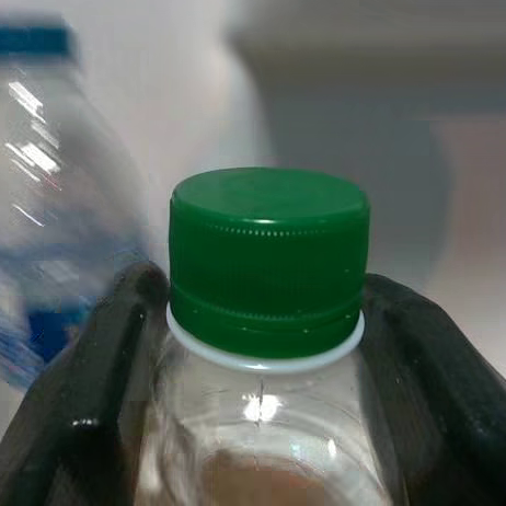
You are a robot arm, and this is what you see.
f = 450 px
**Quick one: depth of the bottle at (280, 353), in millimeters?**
Roughly 67 mm

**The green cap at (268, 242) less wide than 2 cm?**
No

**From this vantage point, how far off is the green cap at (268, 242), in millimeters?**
Roughly 59 mm

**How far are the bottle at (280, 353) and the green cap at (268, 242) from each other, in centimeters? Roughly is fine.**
Roughly 2 cm

